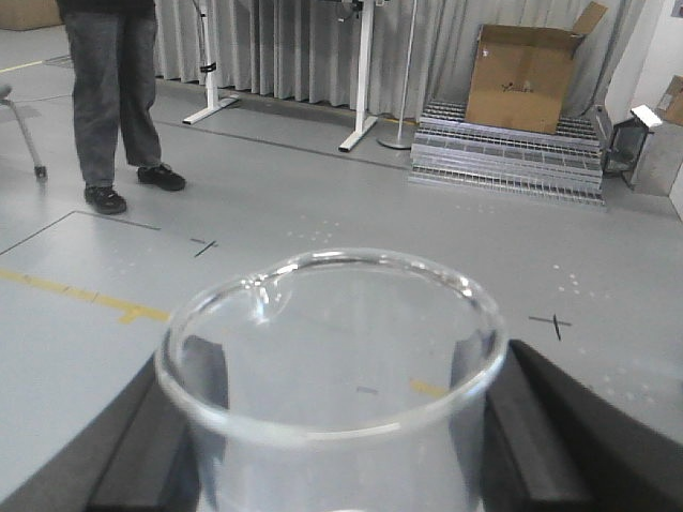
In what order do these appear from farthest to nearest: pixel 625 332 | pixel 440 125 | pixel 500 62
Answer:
pixel 440 125, pixel 500 62, pixel 625 332

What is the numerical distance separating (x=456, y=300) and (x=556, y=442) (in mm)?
38

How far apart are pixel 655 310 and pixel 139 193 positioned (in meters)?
2.17

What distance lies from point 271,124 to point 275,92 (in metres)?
0.51

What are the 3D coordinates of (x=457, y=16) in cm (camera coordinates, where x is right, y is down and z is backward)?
(72.9, -150.6, -329.9)

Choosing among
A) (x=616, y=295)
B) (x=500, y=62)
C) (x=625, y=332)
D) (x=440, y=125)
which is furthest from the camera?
(x=440, y=125)

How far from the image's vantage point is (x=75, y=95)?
2.08 meters

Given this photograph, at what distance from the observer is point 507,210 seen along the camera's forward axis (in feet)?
8.30

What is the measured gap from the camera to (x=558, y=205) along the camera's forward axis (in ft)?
8.61

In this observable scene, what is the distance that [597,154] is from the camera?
9.217ft

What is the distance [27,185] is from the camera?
8.035ft

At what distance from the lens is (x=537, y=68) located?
2.72 m

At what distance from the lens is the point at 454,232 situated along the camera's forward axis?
2.31 meters

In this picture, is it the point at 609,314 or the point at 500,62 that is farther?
the point at 500,62

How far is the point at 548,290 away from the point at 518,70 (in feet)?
4.45

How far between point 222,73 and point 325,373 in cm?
407.6

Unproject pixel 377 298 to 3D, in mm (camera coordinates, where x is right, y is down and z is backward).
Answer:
(9, 11, -140)

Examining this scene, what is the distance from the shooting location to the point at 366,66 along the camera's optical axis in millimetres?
3070

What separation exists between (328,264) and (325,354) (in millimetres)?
32

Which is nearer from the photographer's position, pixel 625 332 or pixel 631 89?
pixel 625 332

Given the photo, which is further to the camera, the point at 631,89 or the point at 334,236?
the point at 631,89

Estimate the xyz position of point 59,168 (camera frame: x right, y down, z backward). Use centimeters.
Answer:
(-139.8, -43.4, -262.9)

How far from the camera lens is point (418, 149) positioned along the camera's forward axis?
2.87 m
